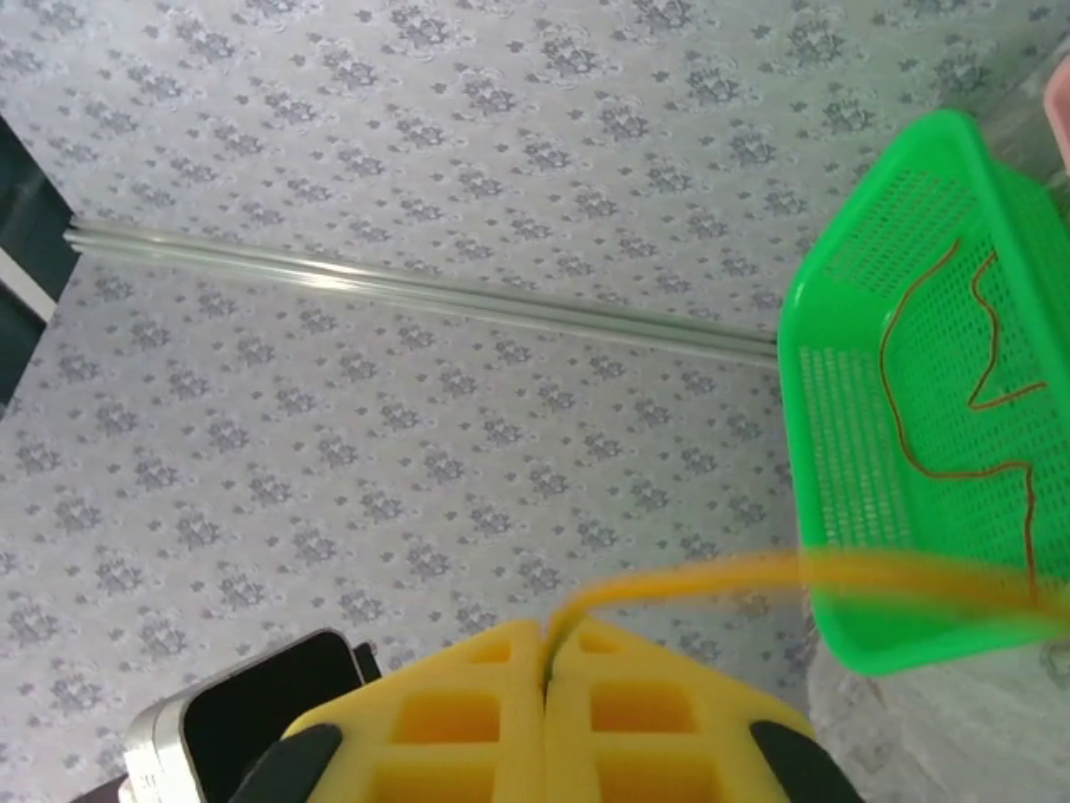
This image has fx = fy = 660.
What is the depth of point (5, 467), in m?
0.73
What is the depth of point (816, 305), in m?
0.64
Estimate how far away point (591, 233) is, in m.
0.77
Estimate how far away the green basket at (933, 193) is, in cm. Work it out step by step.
Actual span ≈ 33.8 cm
Opposite edges: (924, 117), (924, 551)
Span in pixels = 551 − 117 = 434 px
Distance from the camera = focal length × actual span / span in pixels = 660 × 33.8 / 434 = 51.4 cm
